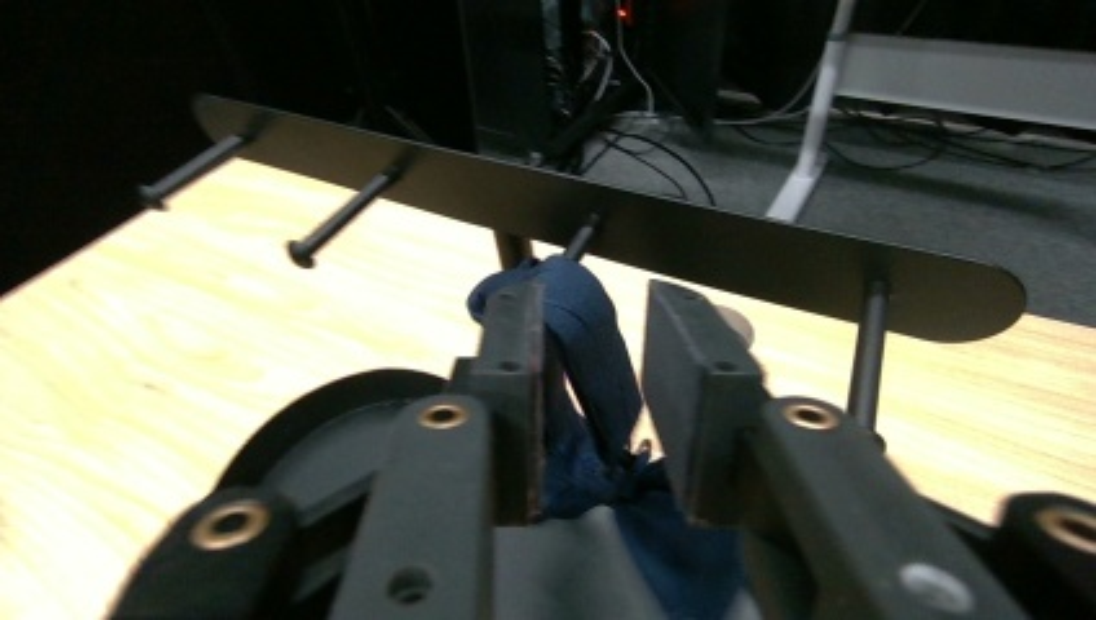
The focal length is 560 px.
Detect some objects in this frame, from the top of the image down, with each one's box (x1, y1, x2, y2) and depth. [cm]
- white metal stand: [768, 0, 1096, 222], 115.2 cm
- black hook rack: [196, 96, 1026, 341], 11.5 cm

